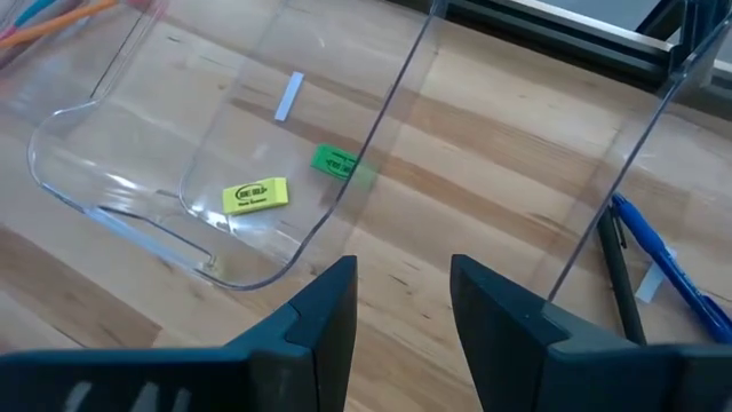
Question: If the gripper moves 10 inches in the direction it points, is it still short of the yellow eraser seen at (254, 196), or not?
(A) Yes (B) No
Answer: B

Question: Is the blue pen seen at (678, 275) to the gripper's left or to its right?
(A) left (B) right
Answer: B

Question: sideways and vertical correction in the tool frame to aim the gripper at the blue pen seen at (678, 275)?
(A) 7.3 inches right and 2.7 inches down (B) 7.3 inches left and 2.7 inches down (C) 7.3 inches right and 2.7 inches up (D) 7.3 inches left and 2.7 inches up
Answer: A

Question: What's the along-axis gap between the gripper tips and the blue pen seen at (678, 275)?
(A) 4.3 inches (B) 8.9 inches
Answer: A

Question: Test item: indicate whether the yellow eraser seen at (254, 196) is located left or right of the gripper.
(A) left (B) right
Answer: A

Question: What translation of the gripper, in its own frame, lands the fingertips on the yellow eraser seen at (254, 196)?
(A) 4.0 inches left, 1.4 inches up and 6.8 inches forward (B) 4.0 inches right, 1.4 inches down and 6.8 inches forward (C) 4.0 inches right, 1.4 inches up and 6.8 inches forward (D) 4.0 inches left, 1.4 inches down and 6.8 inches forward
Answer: D

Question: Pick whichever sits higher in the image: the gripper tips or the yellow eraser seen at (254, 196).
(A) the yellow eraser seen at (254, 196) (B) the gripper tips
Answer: A

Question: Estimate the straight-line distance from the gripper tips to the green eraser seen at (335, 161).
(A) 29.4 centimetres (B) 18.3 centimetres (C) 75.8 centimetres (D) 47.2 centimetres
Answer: B

